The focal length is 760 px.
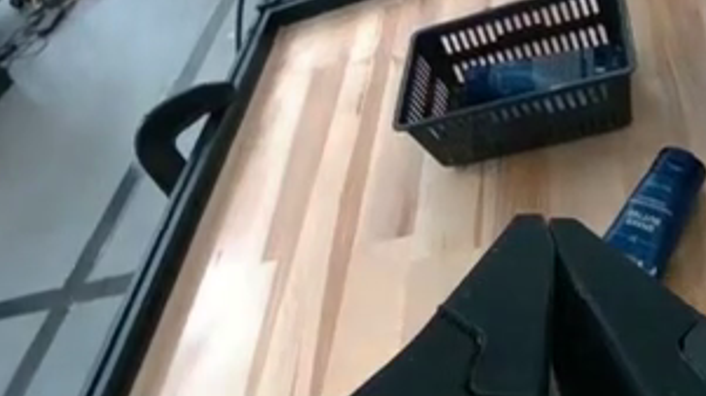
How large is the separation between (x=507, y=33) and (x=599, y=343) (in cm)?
48.3

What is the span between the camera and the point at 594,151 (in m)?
0.458

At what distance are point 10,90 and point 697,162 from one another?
12.357 ft

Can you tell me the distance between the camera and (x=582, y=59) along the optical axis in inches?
19.82

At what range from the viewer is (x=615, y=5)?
1.596ft

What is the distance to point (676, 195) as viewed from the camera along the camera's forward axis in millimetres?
378

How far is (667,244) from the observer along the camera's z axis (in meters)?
0.370

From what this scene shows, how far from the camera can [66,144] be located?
302.9 centimetres

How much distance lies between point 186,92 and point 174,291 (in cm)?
19.2

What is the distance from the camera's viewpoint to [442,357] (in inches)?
2.63

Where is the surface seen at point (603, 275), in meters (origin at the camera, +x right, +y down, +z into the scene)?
(0.028, 0.009, 0.082)

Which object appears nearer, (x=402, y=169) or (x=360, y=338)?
(x=360, y=338)

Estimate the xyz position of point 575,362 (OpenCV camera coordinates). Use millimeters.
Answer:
(24, 18, 82)

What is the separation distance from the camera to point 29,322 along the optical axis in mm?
2280

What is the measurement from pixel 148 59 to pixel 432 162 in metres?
2.967

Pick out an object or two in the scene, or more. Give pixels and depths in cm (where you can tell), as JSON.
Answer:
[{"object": "black basket", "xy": [519, 76]}, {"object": "dark blue tube", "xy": [660, 202], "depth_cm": 37.7}]

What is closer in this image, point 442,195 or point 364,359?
point 364,359

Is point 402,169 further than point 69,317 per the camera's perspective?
No
